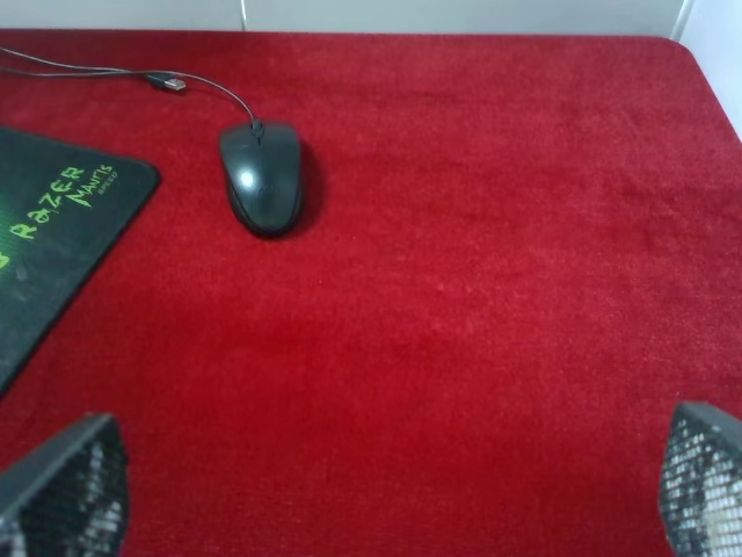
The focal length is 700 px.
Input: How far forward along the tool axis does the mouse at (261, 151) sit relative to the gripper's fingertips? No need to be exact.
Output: 15 inches.
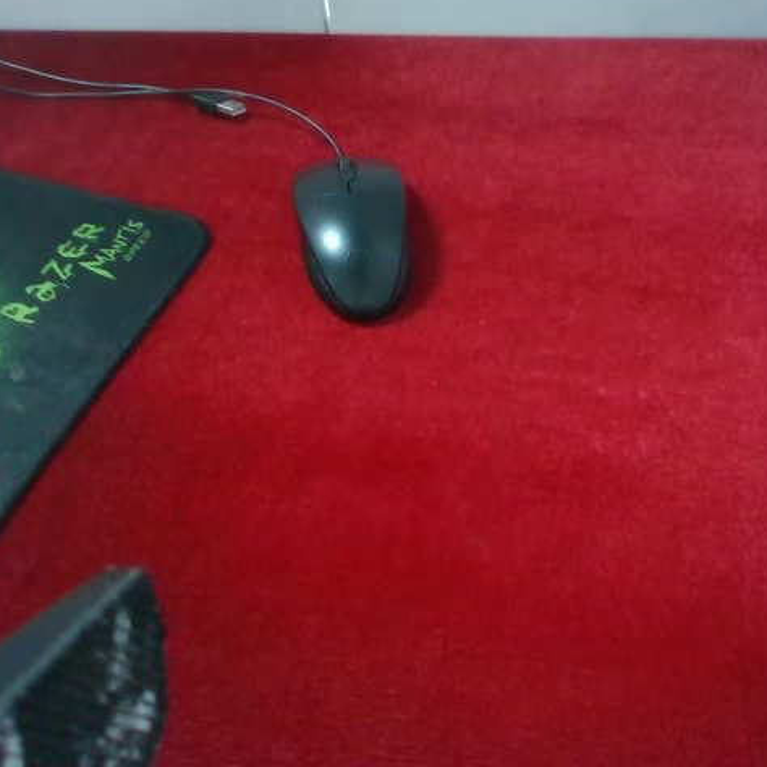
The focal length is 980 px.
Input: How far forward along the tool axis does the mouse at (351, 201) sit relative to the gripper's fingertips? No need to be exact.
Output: 15 inches.
